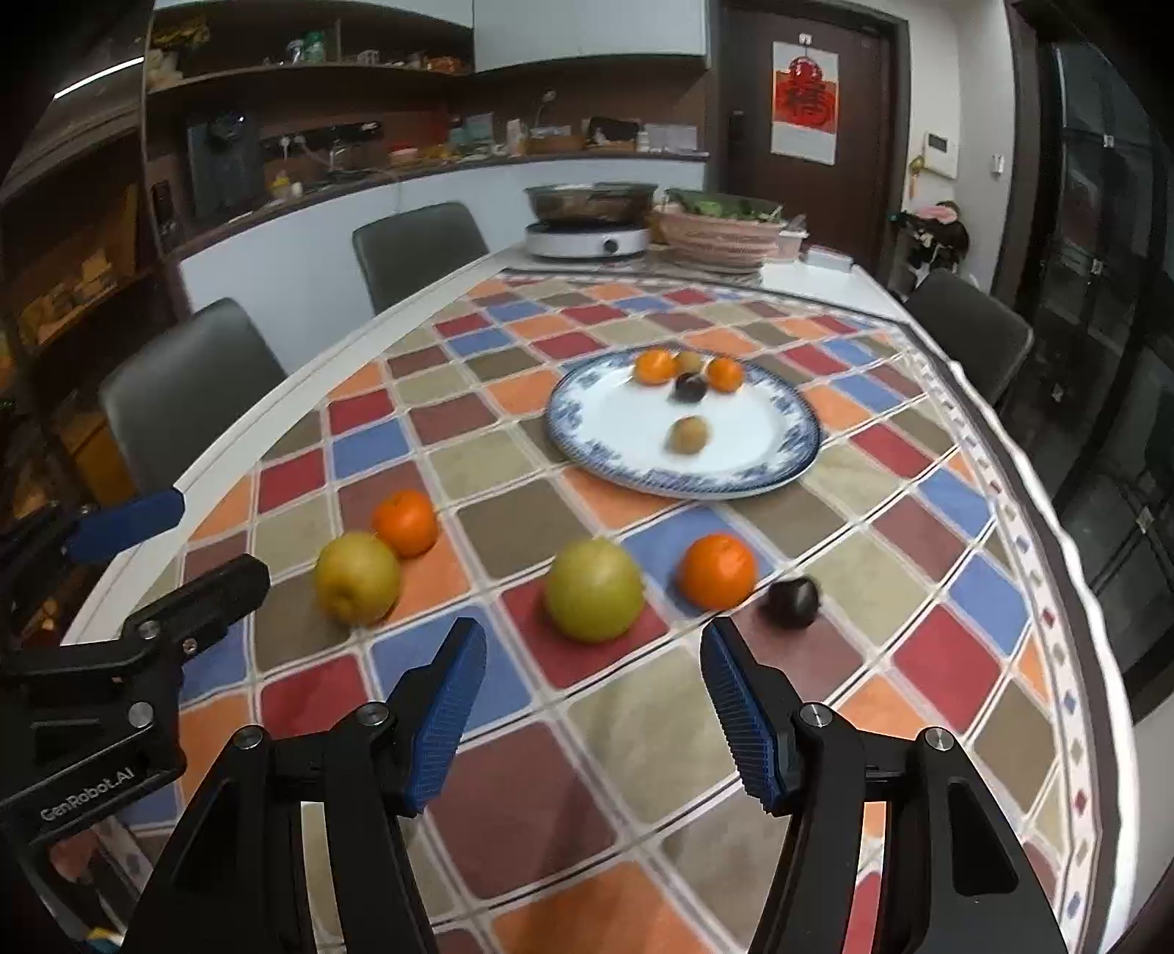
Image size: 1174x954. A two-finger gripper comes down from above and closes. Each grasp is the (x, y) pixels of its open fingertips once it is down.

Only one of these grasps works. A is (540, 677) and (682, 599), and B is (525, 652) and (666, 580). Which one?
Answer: B

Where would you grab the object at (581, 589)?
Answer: [[526, 609], [663, 604]]

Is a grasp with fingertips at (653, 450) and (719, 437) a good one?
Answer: Yes

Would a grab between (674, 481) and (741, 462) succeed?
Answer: No

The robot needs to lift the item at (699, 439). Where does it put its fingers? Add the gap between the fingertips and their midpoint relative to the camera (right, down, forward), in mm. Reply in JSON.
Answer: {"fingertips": [[656, 441], [721, 451]], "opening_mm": 47, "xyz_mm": [68, -43, 318]}

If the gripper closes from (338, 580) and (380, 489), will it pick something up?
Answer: No

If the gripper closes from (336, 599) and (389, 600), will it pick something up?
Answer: No

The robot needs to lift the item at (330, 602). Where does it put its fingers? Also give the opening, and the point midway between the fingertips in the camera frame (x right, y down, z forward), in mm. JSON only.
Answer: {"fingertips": [[313, 627], [415, 557]], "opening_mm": 71, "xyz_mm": [-124, 46, 219]}

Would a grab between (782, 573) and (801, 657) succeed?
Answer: Yes

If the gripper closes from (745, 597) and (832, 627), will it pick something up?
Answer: No

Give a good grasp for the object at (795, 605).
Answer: [[779, 575], [800, 655]]

